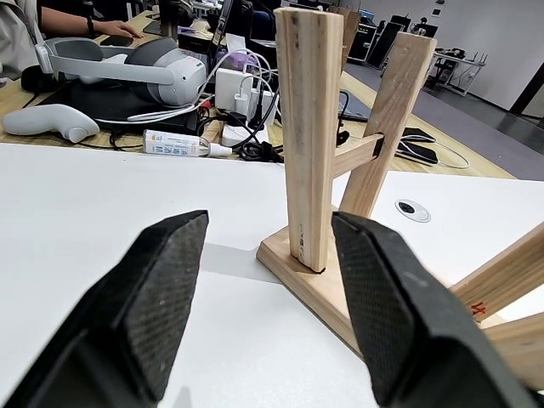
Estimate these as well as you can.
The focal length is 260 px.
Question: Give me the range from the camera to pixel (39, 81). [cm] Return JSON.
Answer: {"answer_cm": 49.3}

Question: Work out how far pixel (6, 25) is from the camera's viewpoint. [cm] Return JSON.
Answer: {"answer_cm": 59.7}

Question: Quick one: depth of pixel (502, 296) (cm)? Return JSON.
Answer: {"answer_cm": 19.2}

